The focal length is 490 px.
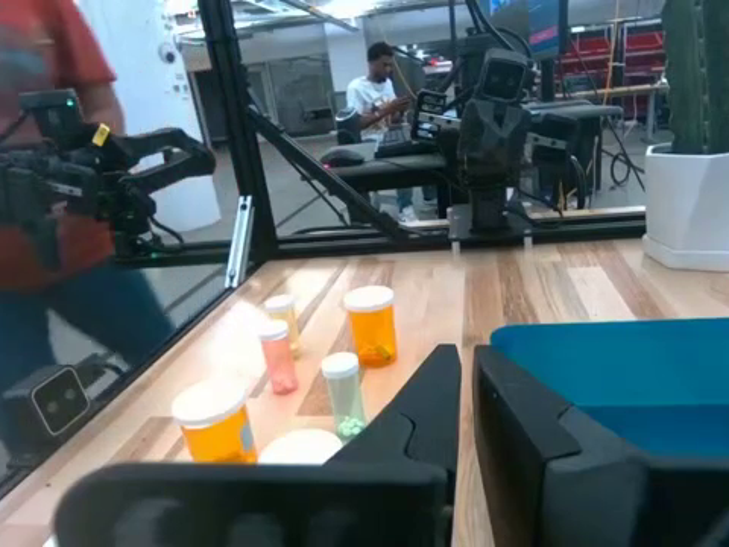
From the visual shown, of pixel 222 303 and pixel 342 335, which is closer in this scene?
pixel 342 335

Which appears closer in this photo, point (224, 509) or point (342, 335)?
point (224, 509)

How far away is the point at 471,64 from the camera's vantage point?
55.5 cm

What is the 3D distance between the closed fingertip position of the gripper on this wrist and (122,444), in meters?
0.347

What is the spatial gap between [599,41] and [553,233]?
2.803 meters

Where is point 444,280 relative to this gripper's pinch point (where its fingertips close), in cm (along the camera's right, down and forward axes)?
(7.2, -1.1, 45.6)

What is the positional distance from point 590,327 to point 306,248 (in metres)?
0.449

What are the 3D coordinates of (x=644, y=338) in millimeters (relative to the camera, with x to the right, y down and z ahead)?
(208, 48, 343)

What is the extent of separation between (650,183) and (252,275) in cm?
50.9

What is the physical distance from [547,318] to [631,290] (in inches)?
4.26

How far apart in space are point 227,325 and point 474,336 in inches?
10.22

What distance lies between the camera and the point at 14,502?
33.5 cm

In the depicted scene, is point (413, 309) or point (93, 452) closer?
point (93, 452)

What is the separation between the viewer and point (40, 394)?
0.414 meters

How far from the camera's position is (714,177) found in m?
0.492

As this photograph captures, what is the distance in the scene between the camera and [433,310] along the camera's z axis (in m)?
0.497

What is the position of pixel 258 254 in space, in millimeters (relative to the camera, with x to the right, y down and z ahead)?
(-152, -28, 741)

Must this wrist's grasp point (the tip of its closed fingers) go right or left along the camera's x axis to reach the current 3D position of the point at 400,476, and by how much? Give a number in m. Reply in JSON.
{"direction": "left", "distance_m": 0.019}

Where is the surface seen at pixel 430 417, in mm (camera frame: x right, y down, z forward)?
(9, 20, 68)

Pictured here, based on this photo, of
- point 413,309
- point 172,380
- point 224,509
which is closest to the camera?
point 224,509

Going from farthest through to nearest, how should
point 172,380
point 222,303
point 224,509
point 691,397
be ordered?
1. point 222,303
2. point 172,380
3. point 691,397
4. point 224,509

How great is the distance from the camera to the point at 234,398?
329 millimetres

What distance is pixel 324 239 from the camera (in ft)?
2.428

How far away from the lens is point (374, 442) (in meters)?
0.062

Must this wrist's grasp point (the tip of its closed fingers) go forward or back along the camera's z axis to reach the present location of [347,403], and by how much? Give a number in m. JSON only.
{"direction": "forward", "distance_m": 0.241}

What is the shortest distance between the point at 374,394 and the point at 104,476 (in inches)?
14.25

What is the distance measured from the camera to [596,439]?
60 millimetres
